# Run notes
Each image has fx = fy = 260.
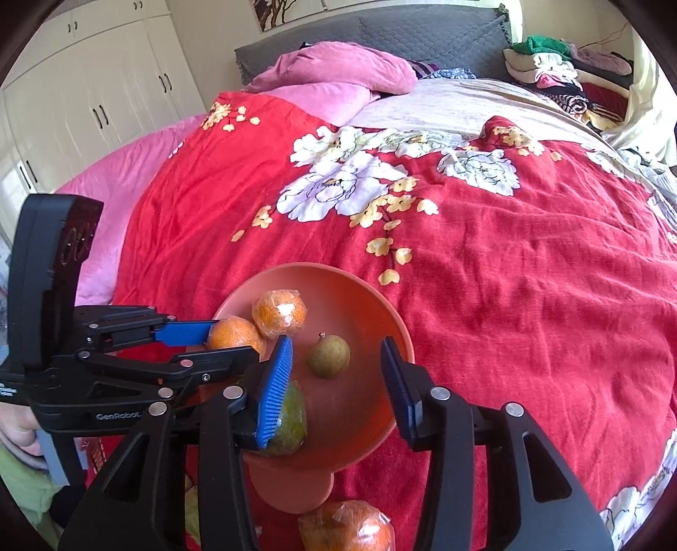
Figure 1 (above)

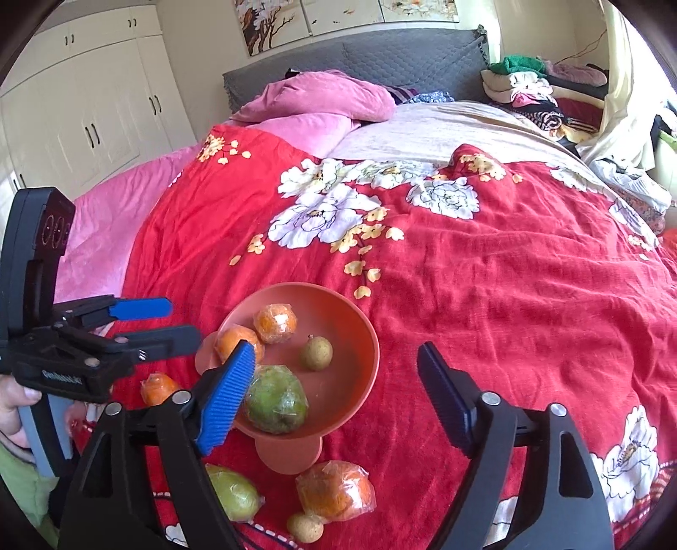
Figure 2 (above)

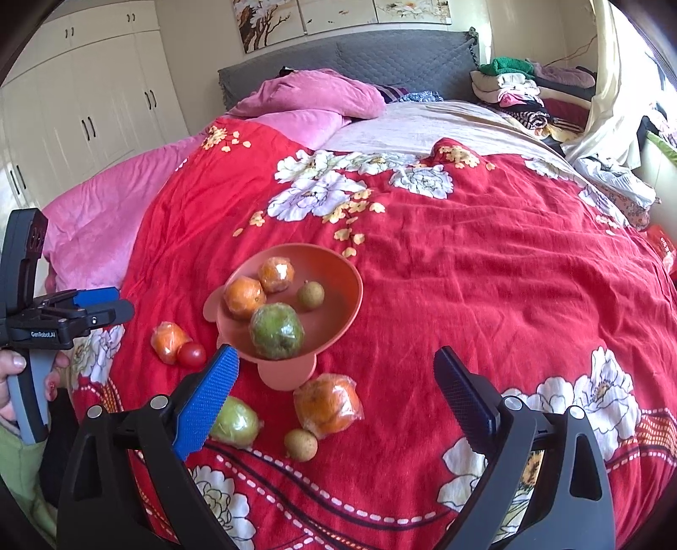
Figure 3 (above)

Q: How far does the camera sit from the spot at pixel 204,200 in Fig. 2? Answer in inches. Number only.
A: 14.9
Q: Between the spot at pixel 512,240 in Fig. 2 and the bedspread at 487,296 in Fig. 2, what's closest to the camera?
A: bedspread at 487,296 in Fig. 2
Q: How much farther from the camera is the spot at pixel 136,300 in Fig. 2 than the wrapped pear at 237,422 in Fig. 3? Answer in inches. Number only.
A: 0.9
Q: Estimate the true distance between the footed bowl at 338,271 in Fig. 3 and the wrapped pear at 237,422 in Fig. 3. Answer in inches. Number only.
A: 6.4
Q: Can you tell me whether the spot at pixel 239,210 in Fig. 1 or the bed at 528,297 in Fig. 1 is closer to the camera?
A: bed at 528,297 in Fig. 1
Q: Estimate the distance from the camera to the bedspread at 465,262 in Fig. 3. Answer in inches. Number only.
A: 9.1
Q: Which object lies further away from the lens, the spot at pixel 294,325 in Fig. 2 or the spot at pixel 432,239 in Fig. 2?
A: spot at pixel 432,239 in Fig. 2
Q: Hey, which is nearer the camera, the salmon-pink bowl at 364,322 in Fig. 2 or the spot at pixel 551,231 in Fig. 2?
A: salmon-pink bowl at 364,322 in Fig. 2
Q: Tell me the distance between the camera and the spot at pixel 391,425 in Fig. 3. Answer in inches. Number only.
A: 5.9
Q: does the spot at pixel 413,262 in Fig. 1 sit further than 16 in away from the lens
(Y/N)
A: N
